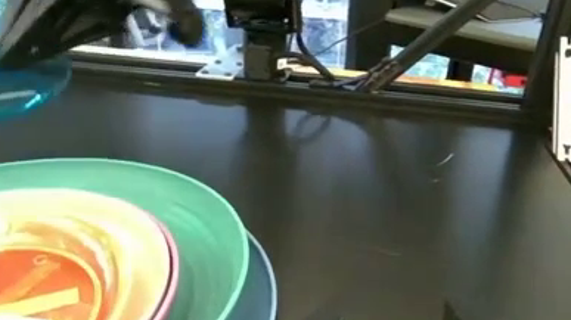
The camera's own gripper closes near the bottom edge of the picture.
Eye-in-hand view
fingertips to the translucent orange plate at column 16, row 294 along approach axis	13 centimetres
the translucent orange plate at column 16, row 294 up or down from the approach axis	down
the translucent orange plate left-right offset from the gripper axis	19 centimetres left
